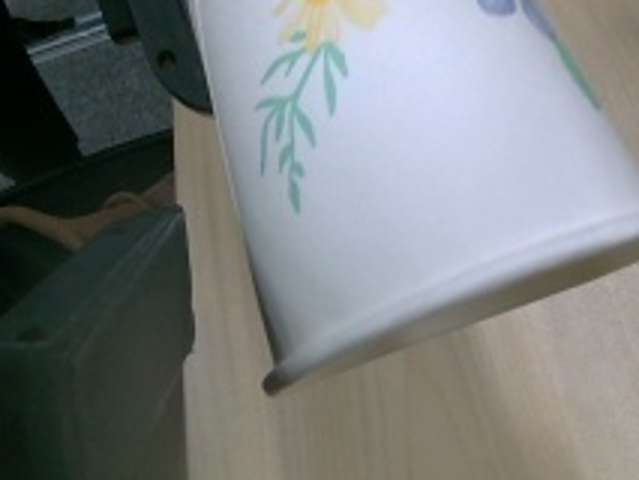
Query: camera to the surface at column 256, row 13 distance pls
A: 5.2 inches
B: 3.6 inches
Result: B: 3.6 inches
Query: camera to the surface at column 274, row 328 distance pls
A: 1.3 inches
B: 3.5 inches
C: 2.2 inches
Result: B: 3.5 inches
Query: camera to the surface at column 67, row 394 distance pls
A: 14.7 inches
B: 7.9 inches
C: 2.2 inches
D: 4.2 inches
Result: C: 2.2 inches
Query: camera to the surface at column 58, row 442 distance pls
A: 1.0 inches
B: 2.3 inches
C: 0.5 inches
Result: B: 2.3 inches
Query: camera to the surface at column 208, row 421 distance pls
A: 16.0 inches
B: 64.3 inches
C: 32.1 inches
D: 8.0 inches
Result: D: 8.0 inches
Query: camera to the surface at column 79, row 130 distance pls
A: 32.2 inches
B: 51.0 inches
Result: B: 51.0 inches
